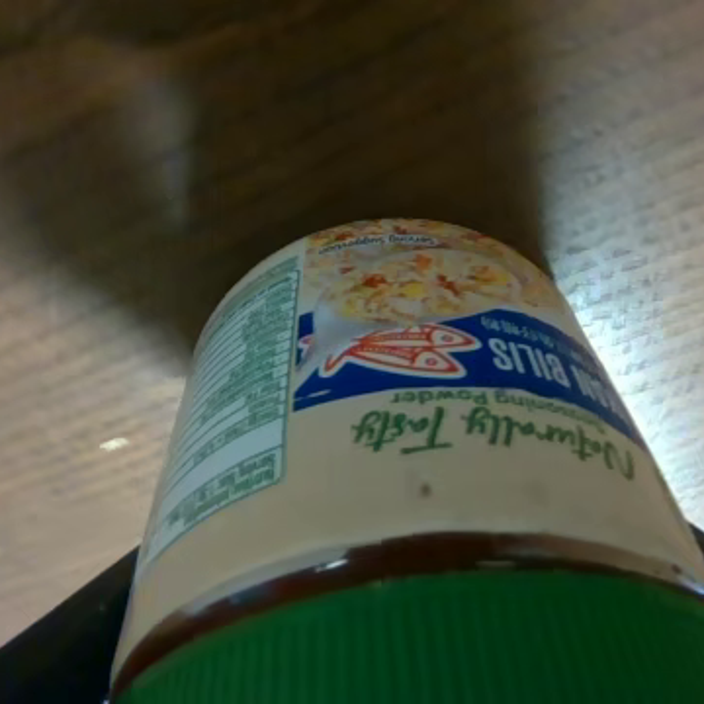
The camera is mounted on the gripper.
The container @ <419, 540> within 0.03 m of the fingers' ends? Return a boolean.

False

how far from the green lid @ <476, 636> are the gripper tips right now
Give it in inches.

1.8

